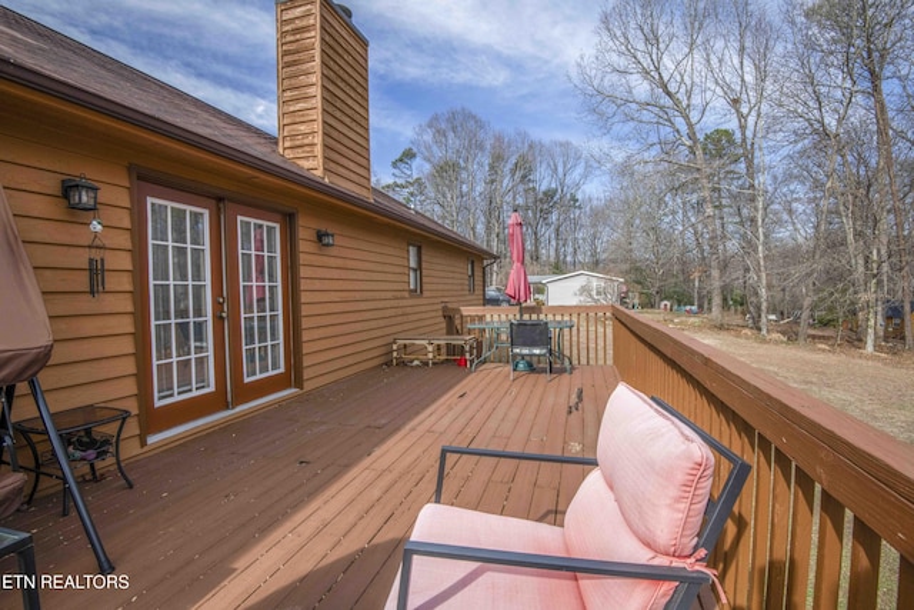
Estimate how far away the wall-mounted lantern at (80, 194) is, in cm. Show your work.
Edge pixels: (60, 189), (99, 189)
Real span: about 23.6 cm
Span in pixels = 99 - 60 = 39 px
Focal length: about 470 px
Distance = focal length * real span / span in pixels = 470 * 23.6 / 39 = 284.4 cm
